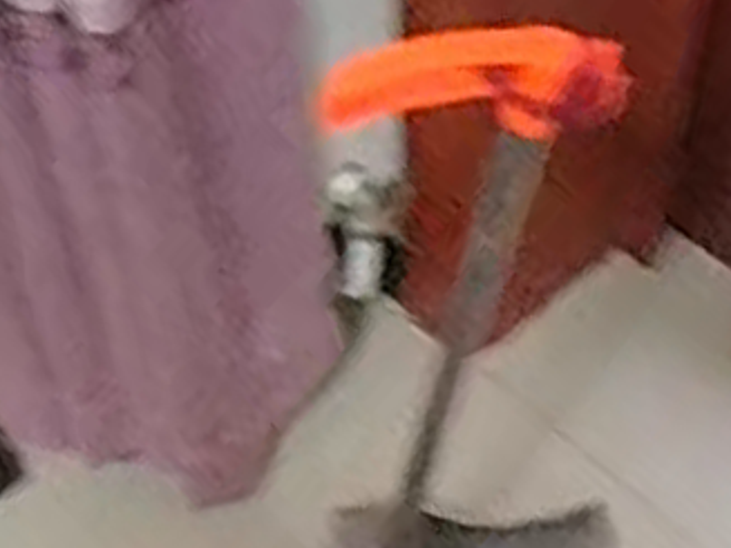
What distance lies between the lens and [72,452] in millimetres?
1227

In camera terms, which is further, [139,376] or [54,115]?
[139,376]

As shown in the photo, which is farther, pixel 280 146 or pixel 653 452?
pixel 653 452

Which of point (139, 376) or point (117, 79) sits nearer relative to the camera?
point (117, 79)

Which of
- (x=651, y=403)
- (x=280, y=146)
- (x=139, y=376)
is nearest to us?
(x=280, y=146)

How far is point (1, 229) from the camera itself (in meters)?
1.073

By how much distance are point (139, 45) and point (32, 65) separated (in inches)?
2.46

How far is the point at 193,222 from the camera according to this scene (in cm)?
106.8

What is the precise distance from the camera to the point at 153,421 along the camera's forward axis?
1.199m

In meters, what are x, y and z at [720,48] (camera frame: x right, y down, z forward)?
(0.256, -0.163, 1.162)

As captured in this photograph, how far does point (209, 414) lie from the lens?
1204 mm

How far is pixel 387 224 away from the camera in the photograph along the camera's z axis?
1199mm

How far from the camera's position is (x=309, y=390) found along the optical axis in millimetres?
1254

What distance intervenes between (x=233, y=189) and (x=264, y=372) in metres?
0.203

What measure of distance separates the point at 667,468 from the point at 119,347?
44.6 cm

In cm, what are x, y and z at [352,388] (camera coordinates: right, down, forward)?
(-1.1, 8.9, 124.9)

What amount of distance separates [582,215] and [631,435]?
0.180 m

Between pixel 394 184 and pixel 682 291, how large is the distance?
1.189ft

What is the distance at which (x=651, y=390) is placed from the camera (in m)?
1.326

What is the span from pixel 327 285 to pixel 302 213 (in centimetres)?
8.6

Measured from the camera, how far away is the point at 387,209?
1188 mm

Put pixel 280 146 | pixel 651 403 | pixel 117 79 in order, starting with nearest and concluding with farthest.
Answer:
pixel 117 79 < pixel 280 146 < pixel 651 403

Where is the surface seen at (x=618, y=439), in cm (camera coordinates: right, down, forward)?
(20.0, 13.1, 127.0)
